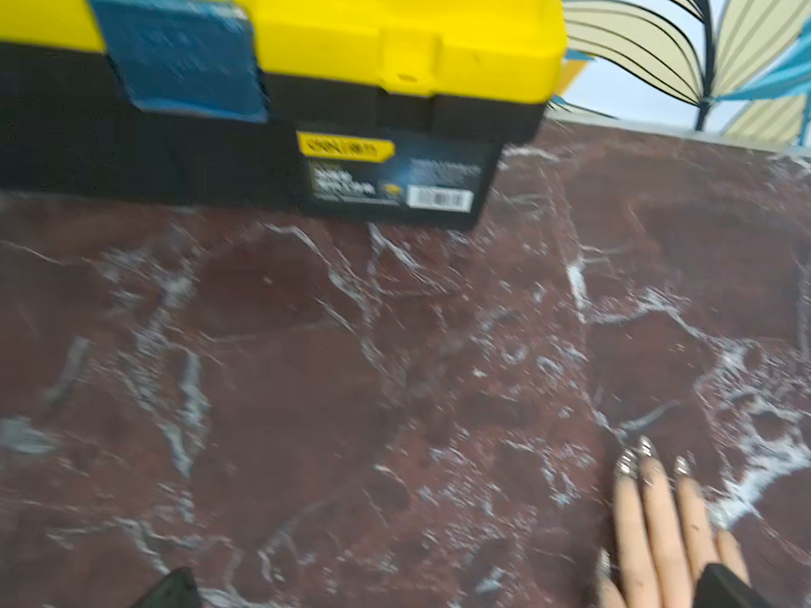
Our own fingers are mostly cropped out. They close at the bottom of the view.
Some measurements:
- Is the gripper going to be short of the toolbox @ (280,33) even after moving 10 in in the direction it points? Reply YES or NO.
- NO
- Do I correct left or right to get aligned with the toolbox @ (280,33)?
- left
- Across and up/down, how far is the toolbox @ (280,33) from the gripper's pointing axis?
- 2.8 in left, 3.5 in up
